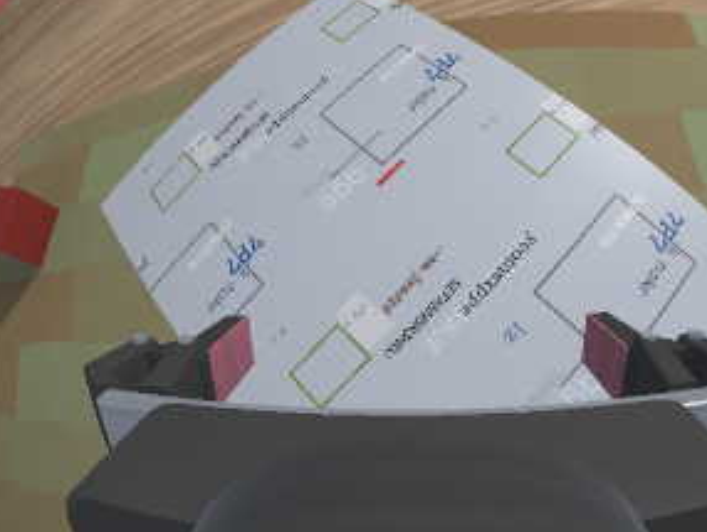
<question>Do you think the surface at x=624, y=295 or the surface at x=179, y=157 is closer to the camera?</question>
<answer>surface at x=624, y=295</answer>
<question>The surface at x=384, y=105 further away than the surface at x=77, y=206? True or false?</question>
<answer>False.</answer>
<question>is the cube at x=16, y=226 more distant from the lens than the surface at x=463, y=270
True or false?</question>
<answer>True.</answer>
<question>Which is at a greater distance from the camera, the surface at x=446, y=285 or the surface at x=166, y=283?</question>
<answer>surface at x=166, y=283</answer>
